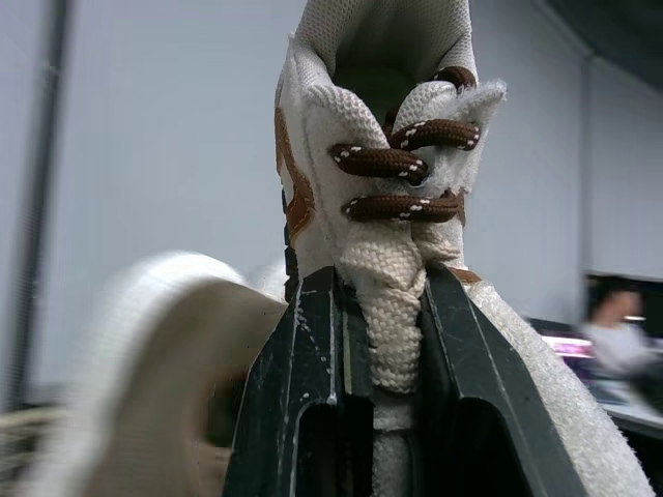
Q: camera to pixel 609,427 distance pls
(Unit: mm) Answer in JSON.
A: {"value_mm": 70}
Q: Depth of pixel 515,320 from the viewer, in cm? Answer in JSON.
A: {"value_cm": 8.0}
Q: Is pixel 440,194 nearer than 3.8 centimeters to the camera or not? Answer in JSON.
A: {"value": false}
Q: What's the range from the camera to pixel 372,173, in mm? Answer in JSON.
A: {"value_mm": 72}
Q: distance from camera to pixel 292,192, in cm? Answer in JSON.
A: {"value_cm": 9.6}
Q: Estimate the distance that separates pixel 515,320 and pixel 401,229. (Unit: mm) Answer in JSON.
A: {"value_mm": 30}
